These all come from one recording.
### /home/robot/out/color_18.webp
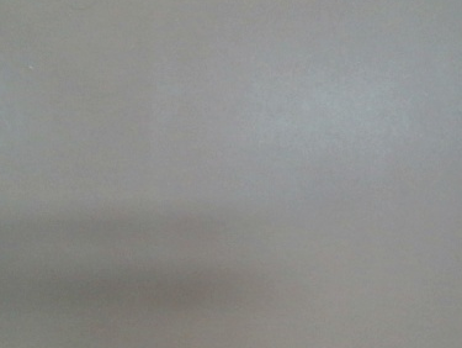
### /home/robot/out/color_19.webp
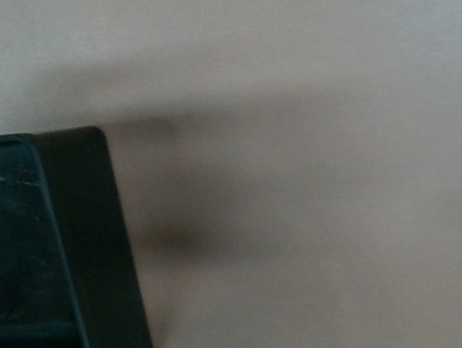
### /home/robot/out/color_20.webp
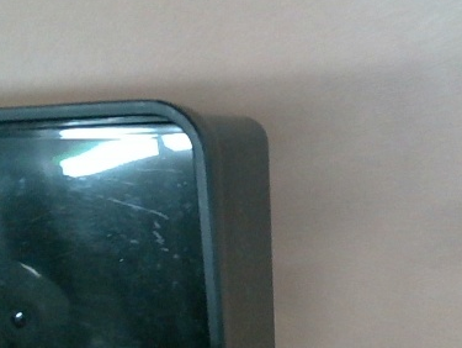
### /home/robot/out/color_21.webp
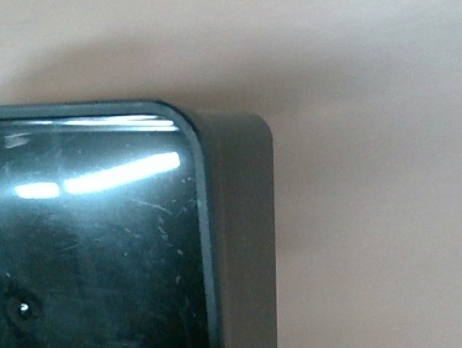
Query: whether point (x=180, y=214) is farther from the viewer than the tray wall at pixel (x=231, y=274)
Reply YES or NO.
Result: YES.
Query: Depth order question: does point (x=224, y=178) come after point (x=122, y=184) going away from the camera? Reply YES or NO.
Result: NO.
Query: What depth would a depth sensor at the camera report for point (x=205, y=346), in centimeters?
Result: Approx. 24.9 cm.
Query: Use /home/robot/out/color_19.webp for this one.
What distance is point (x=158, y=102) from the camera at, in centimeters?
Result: Approx. 37.4 cm.
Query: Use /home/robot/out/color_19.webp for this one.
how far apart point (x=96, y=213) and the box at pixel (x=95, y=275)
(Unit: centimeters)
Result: Approx. 4.5 cm.
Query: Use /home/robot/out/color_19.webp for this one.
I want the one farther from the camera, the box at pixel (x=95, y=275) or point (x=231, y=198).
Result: Point (x=231, y=198).
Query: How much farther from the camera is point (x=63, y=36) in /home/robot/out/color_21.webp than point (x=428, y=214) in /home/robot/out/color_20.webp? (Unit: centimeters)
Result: 10.0 cm.
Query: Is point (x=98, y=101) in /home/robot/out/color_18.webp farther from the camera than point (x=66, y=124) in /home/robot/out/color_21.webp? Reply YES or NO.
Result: YES.
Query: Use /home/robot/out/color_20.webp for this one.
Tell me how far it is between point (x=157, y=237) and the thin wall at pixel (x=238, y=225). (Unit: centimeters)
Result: Approx. 8.1 cm.
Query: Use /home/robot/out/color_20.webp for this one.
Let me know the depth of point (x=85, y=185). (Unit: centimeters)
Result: Approx. 22.5 cm.
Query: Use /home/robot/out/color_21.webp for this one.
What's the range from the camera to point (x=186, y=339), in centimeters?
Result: Approx. 25.3 cm.
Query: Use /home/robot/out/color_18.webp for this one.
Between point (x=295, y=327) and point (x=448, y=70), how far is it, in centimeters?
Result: Approx. 38.6 cm.
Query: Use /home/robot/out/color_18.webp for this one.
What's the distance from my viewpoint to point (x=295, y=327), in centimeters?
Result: Approx. 62.1 cm.
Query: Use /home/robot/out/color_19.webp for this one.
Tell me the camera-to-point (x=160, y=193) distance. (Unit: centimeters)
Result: Approx. 39.0 cm.
